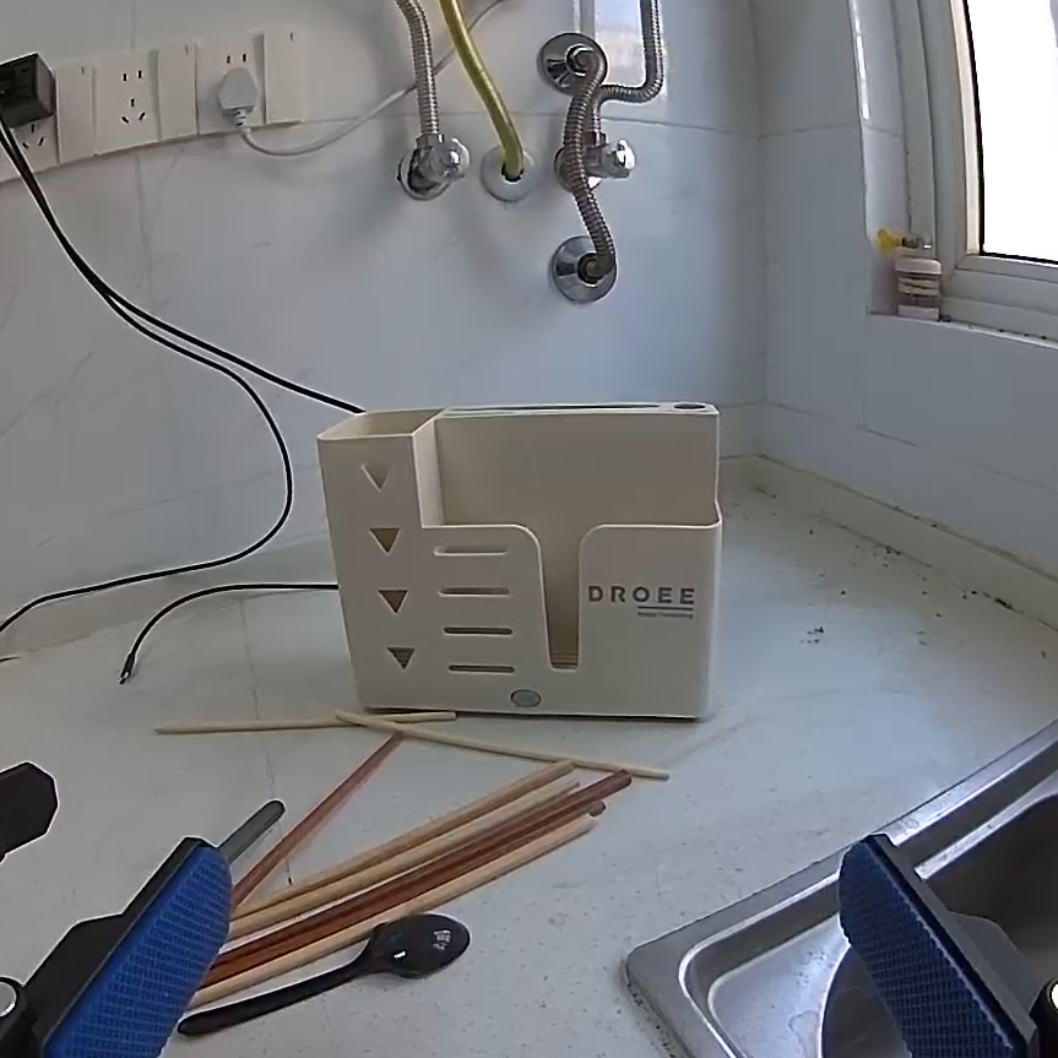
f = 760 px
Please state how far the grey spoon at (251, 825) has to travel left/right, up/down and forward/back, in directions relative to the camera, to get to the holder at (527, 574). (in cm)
14.4 cm to the right, then 13.2 cm up, then 3.6 cm forward.
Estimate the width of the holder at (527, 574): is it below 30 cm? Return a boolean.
True
